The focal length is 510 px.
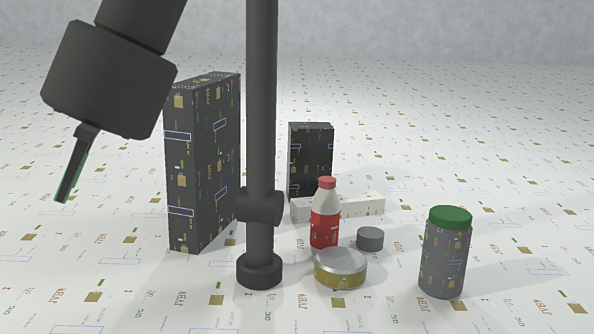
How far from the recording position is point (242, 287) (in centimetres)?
77.7

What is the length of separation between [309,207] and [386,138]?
0.693 m

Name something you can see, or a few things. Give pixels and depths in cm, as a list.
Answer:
- bottle [325,216]: 84.6 cm
- jar [445,251]: 73.4 cm
- cylinder [370,238]: 88.8 cm
- can [340,268]: 77.3 cm

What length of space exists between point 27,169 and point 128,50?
1095mm

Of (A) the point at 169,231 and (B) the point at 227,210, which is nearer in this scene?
(A) the point at 169,231

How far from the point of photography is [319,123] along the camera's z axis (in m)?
1.085

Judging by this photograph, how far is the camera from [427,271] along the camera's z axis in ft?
2.491

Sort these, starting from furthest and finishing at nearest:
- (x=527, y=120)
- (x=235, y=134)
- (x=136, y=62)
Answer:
(x=527, y=120) > (x=235, y=134) > (x=136, y=62)

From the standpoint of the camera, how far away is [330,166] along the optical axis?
1.075 meters

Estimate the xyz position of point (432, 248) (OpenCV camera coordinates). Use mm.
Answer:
(200, 121, 744)

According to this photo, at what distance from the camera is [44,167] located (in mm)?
1239

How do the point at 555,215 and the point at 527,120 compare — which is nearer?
the point at 555,215

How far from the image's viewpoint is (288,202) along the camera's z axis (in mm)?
1092

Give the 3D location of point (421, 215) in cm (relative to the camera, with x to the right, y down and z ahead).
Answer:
(26.2, 10.1, 105.7)

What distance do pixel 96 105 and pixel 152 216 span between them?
75.3 centimetres

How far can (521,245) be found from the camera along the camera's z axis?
37.12 inches

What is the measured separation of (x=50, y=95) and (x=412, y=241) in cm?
76.7

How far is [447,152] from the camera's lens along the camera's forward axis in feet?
4.873
